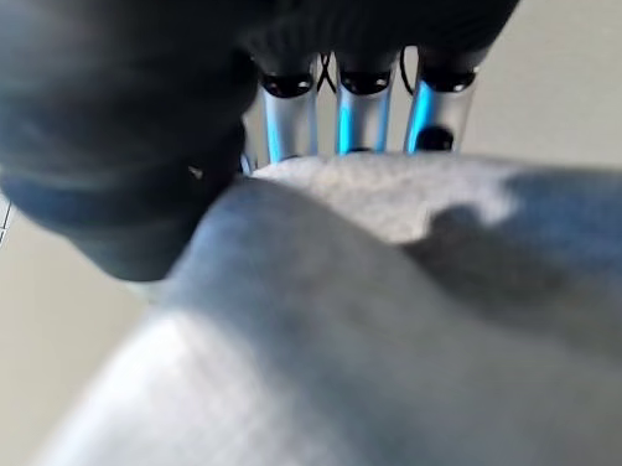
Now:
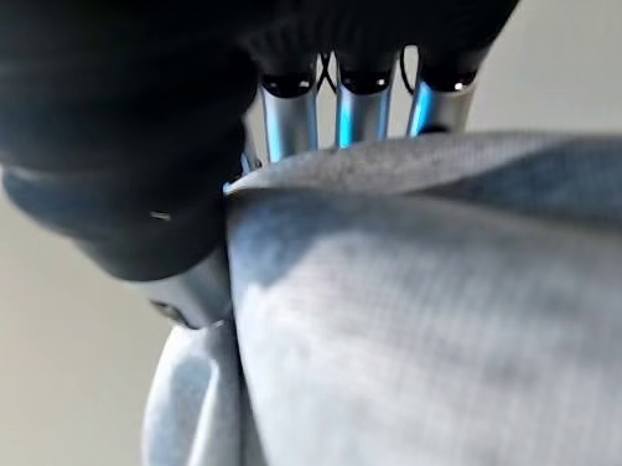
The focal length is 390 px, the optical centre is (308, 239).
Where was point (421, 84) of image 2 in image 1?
on the gripper
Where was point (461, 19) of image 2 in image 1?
on the gripper
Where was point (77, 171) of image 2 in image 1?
on the gripper
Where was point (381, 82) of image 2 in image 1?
on the gripper
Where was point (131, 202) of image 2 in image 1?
on the gripper
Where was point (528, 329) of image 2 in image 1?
out of view
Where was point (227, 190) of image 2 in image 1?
on the gripper
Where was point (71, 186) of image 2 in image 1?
on the gripper
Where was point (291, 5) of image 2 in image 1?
on the gripper
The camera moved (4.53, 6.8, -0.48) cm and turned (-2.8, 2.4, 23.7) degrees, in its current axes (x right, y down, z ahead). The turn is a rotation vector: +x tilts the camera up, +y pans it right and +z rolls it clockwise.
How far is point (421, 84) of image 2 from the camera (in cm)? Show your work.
Match in image 1: it moves with the camera, so can't triangulate
Depth by eye ≈ 11.8 cm
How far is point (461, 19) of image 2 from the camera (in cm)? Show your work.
Match in image 1: it moves with the camera, so can't triangulate
Depth by eye ≈ 7.4 cm
